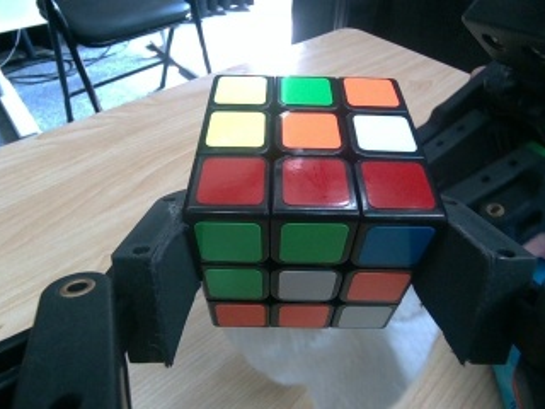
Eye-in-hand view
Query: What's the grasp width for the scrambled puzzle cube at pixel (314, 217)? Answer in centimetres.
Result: 5.2
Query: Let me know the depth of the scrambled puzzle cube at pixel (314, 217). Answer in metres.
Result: 0.073
